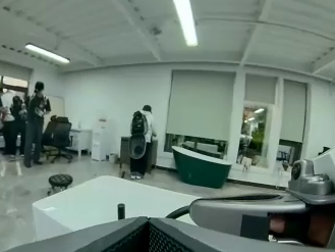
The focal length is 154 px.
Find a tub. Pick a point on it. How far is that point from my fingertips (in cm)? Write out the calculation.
Where the fingertips would meet: at (156, 214), depth ≈ 11.0 cm
Tub: at (201, 170), depth ≈ 285.6 cm
Ahead = object depth − fingertip depth = 285.6 − 11.0 = 274.6 cm
Right of the fingertips ≈ 108.1 cm
Down from the fingertips ≈ 48.2 cm
Distance = √(ahead² + right² + down²) = √(274.6² + 108.1² + 48.2²) = 299.0 cm
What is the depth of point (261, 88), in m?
3.00
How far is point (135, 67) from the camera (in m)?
3.99
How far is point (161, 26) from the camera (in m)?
2.05
